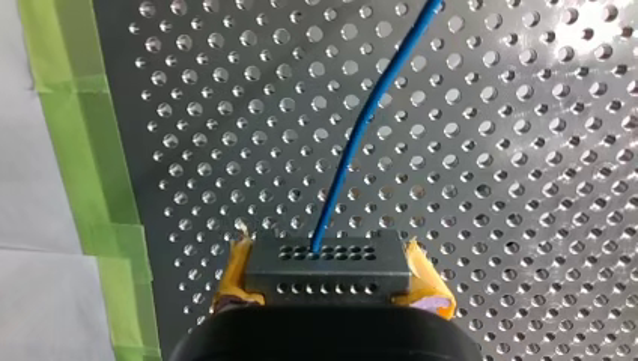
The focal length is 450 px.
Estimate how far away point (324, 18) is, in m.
0.262
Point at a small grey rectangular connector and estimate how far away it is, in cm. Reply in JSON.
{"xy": [357, 274], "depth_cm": 11.2}
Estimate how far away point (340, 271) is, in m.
0.112
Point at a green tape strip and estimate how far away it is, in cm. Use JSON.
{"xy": [59, 20], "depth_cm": 28.0}
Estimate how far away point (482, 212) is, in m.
0.292
